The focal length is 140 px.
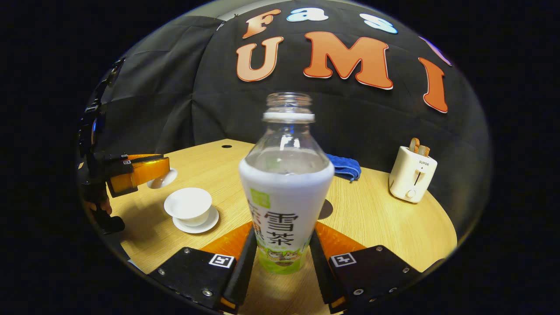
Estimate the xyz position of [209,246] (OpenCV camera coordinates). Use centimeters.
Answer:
(-5.6, 7.6, 8.0)

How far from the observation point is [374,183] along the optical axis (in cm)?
37.7

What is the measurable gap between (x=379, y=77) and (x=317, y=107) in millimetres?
284

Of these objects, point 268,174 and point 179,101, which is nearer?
point 268,174

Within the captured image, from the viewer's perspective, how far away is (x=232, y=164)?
42.3 cm

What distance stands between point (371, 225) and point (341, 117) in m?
0.404

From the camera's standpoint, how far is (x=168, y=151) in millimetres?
630

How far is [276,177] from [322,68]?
21.24 inches

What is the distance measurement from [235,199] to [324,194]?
0.234m

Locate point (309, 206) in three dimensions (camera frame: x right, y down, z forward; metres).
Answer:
(0.015, 0.028, 0.072)

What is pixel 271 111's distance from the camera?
7.5cm

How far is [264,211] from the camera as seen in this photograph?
0.245ft

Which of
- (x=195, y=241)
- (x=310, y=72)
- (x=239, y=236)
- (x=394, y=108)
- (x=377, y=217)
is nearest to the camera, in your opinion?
(x=239, y=236)

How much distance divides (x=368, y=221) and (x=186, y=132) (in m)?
0.972

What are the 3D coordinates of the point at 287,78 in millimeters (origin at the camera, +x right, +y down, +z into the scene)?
(26, -374, 471)

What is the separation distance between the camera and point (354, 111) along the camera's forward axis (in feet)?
1.362

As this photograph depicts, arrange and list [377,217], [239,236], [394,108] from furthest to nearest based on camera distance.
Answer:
[394,108] → [377,217] → [239,236]

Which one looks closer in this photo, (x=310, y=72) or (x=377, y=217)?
(x=377, y=217)

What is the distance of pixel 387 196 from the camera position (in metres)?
0.301

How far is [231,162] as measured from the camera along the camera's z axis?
0.438 m

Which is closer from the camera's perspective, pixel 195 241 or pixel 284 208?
pixel 284 208

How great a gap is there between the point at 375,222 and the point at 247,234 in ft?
0.841

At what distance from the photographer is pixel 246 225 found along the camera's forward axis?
0.125 m
